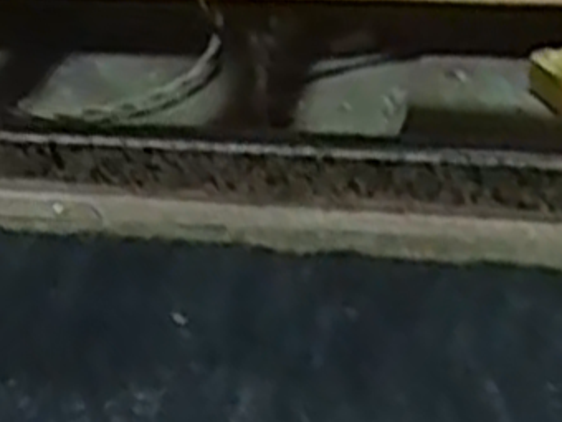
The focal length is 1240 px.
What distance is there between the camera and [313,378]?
436 mm

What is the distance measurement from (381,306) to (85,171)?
0.148 m

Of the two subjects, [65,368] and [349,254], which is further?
[349,254]

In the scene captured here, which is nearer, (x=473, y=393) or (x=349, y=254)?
(x=473, y=393)

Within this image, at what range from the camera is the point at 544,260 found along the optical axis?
0.480m

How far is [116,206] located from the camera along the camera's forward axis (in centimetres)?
53.6

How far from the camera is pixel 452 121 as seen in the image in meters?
0.528

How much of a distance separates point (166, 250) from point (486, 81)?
162 mm

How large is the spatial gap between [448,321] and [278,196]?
102 mm

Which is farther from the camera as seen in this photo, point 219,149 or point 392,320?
point 219,149

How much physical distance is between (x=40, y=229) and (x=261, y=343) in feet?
0.409

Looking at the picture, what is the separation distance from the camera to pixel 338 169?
509 millimetres

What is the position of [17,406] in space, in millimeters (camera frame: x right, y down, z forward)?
(-93, 69, 434)

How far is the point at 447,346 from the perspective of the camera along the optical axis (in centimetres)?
44.3

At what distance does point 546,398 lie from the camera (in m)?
0.423

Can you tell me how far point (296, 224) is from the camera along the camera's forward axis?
1.679 ft

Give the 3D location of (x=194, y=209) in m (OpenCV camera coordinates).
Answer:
(-0.037, -0.001, 0.523)

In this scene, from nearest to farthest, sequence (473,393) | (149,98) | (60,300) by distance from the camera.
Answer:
(473,393)
(60,300)
(149,98)

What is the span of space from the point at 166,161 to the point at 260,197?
42 millimetres

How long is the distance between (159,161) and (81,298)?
2.93 inches

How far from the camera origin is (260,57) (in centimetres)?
52.7

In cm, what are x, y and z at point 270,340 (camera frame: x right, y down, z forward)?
(-0.4, 4.7, 45.3)

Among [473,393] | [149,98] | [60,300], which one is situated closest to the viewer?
[473,393]
